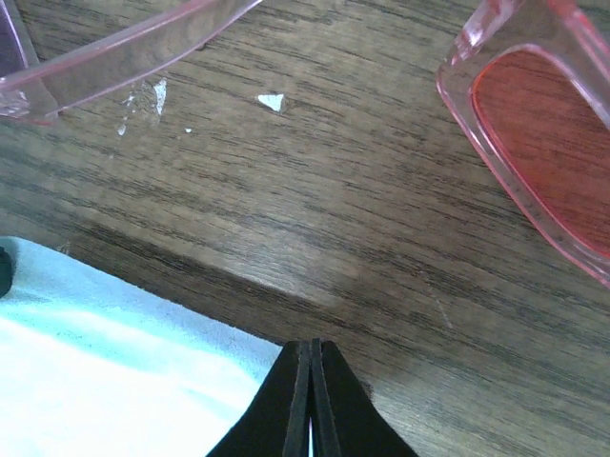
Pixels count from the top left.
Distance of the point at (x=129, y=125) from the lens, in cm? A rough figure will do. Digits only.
12
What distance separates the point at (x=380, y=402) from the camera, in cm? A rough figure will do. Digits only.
11
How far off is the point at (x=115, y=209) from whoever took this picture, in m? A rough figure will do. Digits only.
0.12
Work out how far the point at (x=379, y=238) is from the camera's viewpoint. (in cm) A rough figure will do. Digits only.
11
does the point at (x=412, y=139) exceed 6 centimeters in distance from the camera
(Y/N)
Y.
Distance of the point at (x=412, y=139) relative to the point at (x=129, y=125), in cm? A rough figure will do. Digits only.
9
